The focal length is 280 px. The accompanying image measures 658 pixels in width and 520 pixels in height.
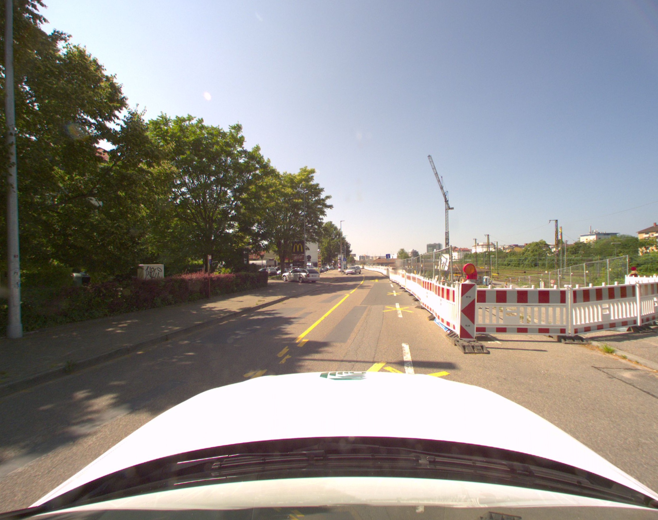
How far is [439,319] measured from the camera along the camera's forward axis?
6.98m

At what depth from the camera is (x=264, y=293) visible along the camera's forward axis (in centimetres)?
1714

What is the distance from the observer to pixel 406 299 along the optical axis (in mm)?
12287

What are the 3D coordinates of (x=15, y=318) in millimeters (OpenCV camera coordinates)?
(-6989, 1292, 6602)

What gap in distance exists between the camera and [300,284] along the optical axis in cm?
2538

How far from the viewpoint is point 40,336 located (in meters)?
6.56

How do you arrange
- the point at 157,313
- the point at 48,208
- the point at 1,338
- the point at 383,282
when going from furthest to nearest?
the point at 383,282
the point at 157,313
the point at 48,208
the point at 1,338

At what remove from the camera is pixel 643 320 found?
6.16 m

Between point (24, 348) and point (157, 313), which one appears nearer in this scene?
point (24, 348)

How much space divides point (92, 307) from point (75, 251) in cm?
225

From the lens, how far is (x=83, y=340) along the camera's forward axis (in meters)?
6.21

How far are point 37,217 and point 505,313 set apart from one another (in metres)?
14.1

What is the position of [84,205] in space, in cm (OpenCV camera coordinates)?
(-850, -188, 1026)

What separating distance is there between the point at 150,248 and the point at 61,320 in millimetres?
3264

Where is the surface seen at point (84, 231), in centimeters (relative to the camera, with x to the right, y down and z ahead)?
(-744, -86, 896)

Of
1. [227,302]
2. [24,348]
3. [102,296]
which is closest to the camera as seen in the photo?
[24,348]

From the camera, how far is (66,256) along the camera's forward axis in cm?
919

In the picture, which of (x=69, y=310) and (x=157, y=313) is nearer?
(x=69, y=310)

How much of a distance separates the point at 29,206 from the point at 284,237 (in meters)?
25.2

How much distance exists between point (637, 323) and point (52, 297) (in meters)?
13.6

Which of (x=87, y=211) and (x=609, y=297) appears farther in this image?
(x=87, y=211)

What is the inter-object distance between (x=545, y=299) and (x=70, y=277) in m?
18.1

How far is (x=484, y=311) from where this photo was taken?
29.6ft
